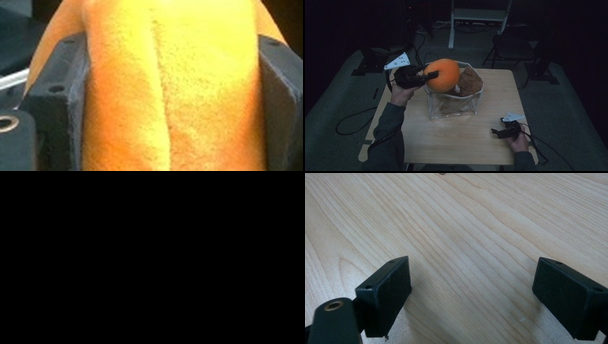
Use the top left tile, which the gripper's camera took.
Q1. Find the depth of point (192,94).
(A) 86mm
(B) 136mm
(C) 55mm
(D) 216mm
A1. A

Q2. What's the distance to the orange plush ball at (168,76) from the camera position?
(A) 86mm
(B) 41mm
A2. A

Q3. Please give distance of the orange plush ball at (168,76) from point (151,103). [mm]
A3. 7mm.

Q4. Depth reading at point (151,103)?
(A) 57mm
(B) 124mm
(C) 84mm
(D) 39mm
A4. C

